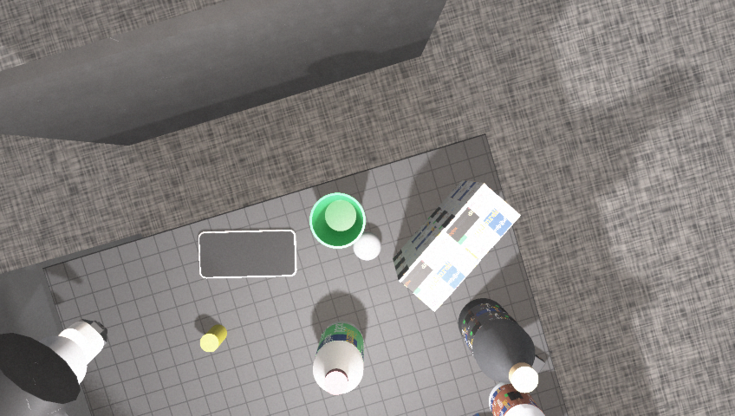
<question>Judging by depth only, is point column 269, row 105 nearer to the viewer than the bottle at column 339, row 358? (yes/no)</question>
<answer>no</answer>
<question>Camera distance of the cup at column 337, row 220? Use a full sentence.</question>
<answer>Seen from the camera, the cup at column 337, row 220 lies at a depth of 110.3 cm.</answer>
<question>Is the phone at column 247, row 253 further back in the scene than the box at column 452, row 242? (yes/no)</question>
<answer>yes</answer>
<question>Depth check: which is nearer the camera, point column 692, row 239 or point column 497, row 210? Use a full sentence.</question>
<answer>Checking point column 692, row 239 against point column 497, row 210, the one with less depth is point column 497, row 210.</answer>
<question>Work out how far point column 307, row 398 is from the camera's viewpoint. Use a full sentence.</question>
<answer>The distance between the lens and point column 307, row 398 is 112.2 cm.</answer>
